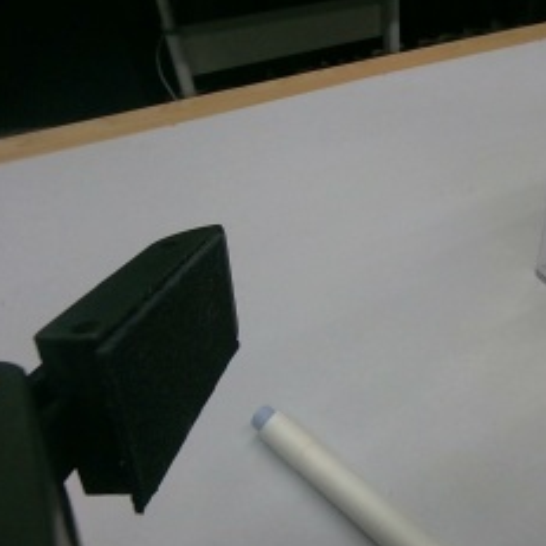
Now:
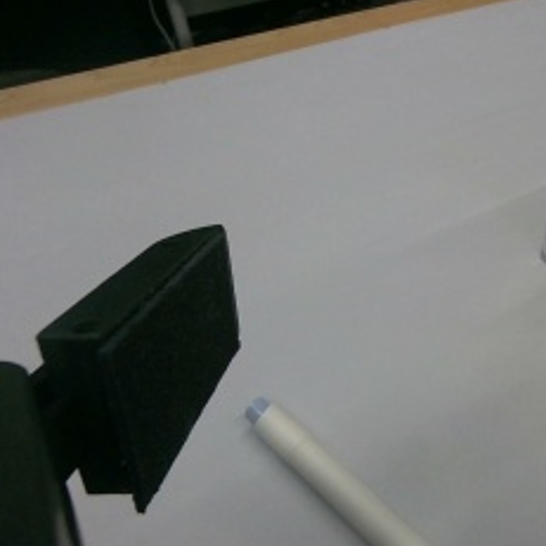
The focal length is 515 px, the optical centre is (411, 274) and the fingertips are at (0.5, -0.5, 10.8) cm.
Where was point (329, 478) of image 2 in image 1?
[334, 481]
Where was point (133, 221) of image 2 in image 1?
[141, 246]
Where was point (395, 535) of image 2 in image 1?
[402, 535]
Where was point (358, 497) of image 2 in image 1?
[363, 499]
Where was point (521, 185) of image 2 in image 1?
[515, 212]
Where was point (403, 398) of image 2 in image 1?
[405, 405]
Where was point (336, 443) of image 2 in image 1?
[340, 446]
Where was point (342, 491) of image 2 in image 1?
[347, 493]
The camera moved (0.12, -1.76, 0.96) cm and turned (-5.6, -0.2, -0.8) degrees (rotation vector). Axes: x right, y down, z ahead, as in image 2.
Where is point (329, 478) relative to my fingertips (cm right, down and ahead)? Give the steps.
In image 1: (334, 481)
Lens distortion: small
With the camera's turn undone = (334, 481) rotated by (5.6, 0.2, 0.8) degrees = (336, 423)
Parallax in y = 423 - 478 = -55 px
Pixels from centre = 423 - 274 = 149 px
Depth = (focal length × move down - pixels from centre × move ahead) / parallax = (515 × (-1.76) - 149 × 0.96) / (-55) = (-906.4 - 143.04) / (-55) = -1049.44 / (-55) = 19.1 cm
Right of the camera = (x - centre x) × depth / focal length = (329 - 411) × 19.1 / 515 = -3.0 cm
Down from the camera = (y - centre y) × depth / focal length = (478 - 274) × 19.1 / 515 = 7.6 cm
From the fingertips = (right, down, depth) - fingertips = (-3.0, 7.6, 19.1) - (0.5, -0.5, 10.8) = (-3.5, 8.1, 8.3) cm
Is that point where the fingertips would close? no
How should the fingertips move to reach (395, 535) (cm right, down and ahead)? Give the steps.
In image 1: (402, 535)
Lens distortion: small
With the camera's turn undone = (402, 535) rotated by (5.6, 0.2, 0.8) degrees = (401, 474)
Parallax in y = 474 - 535 = -61 px
Pixels from centre = 474 - 274 = 200 px
Depth = (focal length × move down - pixels from centre × move ahead) / parallax = (515 × (-1.76) - 200 × 0.96) / (-61) = (-906.4 - 192) / (-61) = -1098.4 / (-61) = 18.0 cm
Right of the camera = (x - centre x) × depth / focal length = (395 - 411) × 18.0 / 515 = -0.6 cm
Down from the camera = (y - centre y) × depth / focal length = (535 - 274) × 18.0 / 515 = 9.1 cm
From the fingertips = (right, down, depth) - fingertips = (-0.6, 9.1, 18.0) - (0.5, -0.5, 10.8) = (-1.1, 9.6, 7.2) cm
Is that point where the fingertips would close? no
